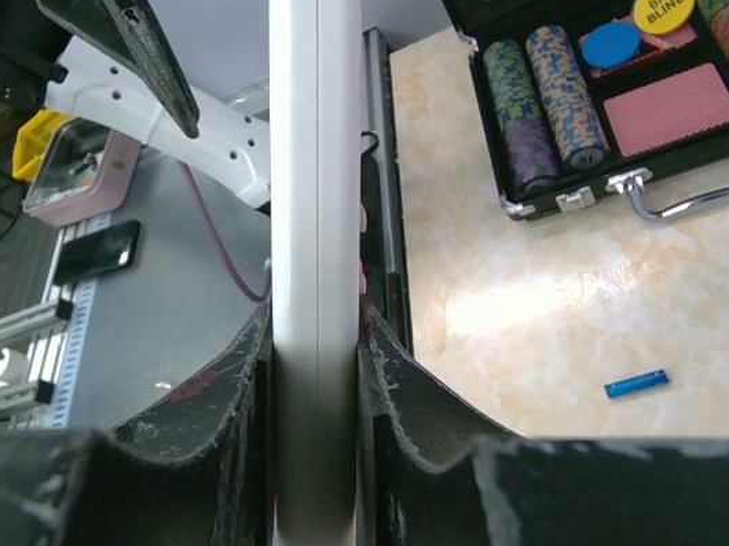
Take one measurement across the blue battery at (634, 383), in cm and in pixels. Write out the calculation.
Physical size ≈ 4.3 cm
Edges: (605, 392), (666, 375)
Apparent size = √((666 − 605)² + (392 − 375)²) = 63 px
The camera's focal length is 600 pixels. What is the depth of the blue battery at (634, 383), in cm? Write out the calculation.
Distance from the camera = focal length × physical size ÷ apparent size = 600 × 4.3 ÷ 63 = 41.0 cm
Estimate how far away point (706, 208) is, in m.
0.46
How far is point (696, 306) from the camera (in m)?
0.44
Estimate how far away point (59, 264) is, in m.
0.91
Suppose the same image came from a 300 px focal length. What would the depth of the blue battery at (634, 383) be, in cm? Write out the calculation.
Distance from the camera = focal length × physical size ÷ apparent size = 300 × 4.3 ÷ 63 = 20.5 cm
